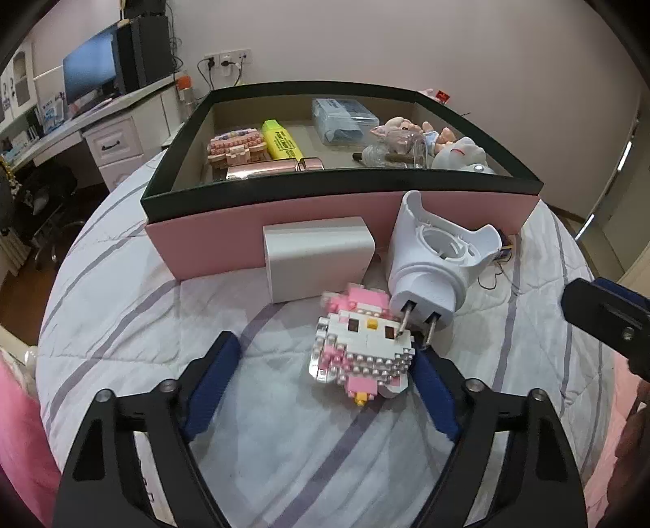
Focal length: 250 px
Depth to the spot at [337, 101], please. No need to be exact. 25 cm from the camera.
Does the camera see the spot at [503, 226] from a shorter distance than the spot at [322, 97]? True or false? true
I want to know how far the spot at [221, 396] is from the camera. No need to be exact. Roughly 9 cm from the viewpoint.
